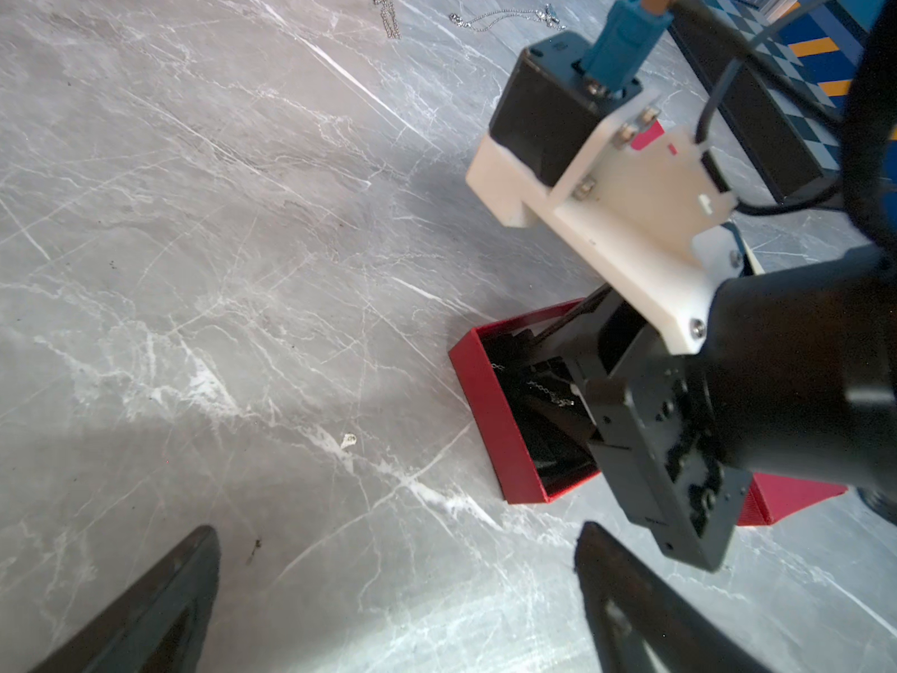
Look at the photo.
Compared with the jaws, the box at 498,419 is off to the right.
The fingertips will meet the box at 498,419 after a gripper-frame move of 48 mm to the right, 33 mm down and 85 mm forward.
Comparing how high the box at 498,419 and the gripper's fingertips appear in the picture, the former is higher.
